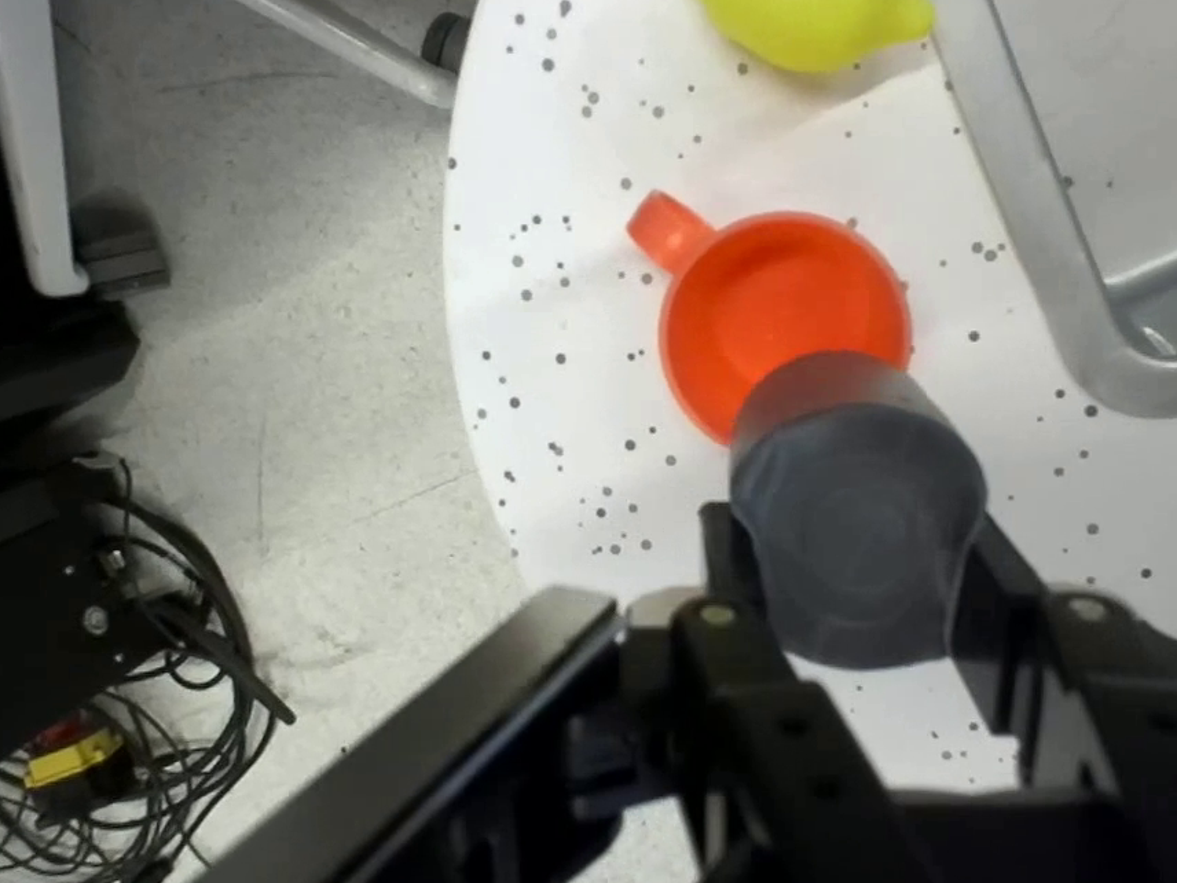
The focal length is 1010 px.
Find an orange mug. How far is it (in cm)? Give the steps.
Pixel: (785, 292)
Edge pixels: (659, 330), (868, 242)
Size in pixels = sqrt((868 - 659)**2 + (330 - 242)**2) = 227 px
Real size ~ 5.4 cm
Depth = focal length * real size / size in pixels = 1010 * 5.4 / 227 = 24.0 cm
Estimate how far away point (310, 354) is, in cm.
89.2
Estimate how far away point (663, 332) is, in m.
0.247
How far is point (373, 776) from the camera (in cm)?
9.4
